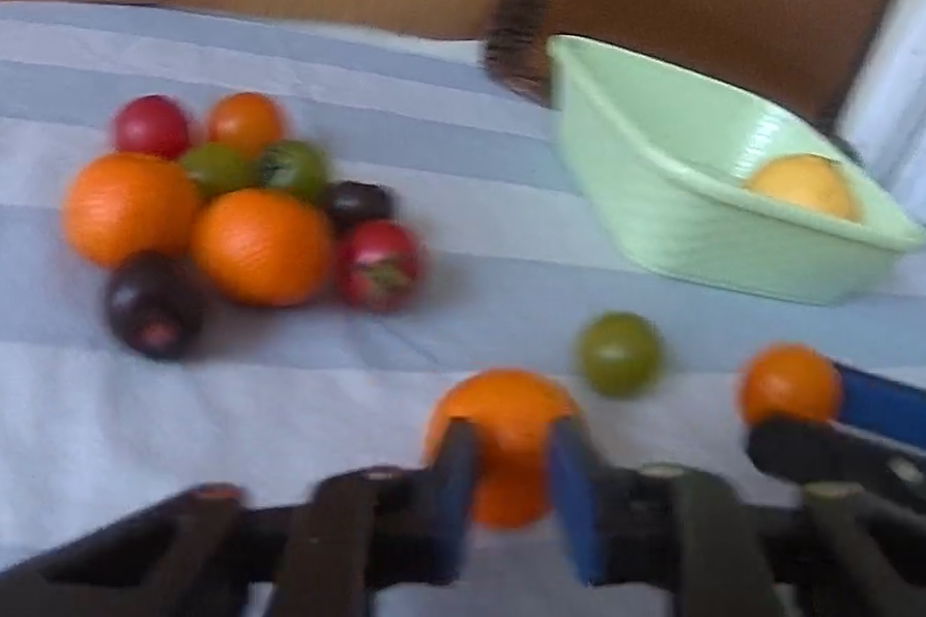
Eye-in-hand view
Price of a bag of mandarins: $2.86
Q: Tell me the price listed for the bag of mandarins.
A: $2.86
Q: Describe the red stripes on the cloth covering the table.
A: The stripes on the cloth are not red; they are bluish grey and white.
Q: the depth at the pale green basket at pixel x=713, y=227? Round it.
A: It's about 30 centimeters away.
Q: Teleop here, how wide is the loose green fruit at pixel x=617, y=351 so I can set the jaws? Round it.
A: Maybe 3 centimeters.
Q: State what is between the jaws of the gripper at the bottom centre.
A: An orange-coloured round fruit is between the gripper's jaws.
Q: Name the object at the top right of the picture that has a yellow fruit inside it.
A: It is a pale green plastic basket.
